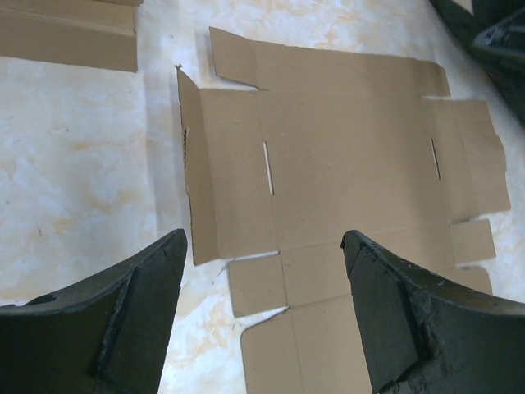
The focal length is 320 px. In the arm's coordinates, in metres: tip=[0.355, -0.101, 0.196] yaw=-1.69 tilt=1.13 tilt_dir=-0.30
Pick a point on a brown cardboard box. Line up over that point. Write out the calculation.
Brown cardboard box: pixel (336, 148)
Spot straight below the gripper: (211, 254)
Offset right in the image ≈ 0.151 m
Offset up in the image ≈ 0.131 m
Image right, in the arm's axes = (cos(yaw), sin(yaw)) = (cos(-1.69), sin(-1.69)) = (-0.119, -0.993)
Image up, in the arm's axes = (-sin(yaw), cos(yaw)) = (0.993, -0.119)
Move = offset right × image right + offset up × image up = 0.151 × (-0.119, -0.993) + 0.131 × (0.993, -0.119) = (0.112, -0.166) m
New position = tip + move = (0.355, -0.101) + (0.112, -0.166) = (0.467, -0.267) m
Length of the move = √(0.112² + (-0.166)²) = 0.200 m
Lined up before moving (within 0.02 m)? 0.200 ≥ 0.02, so no
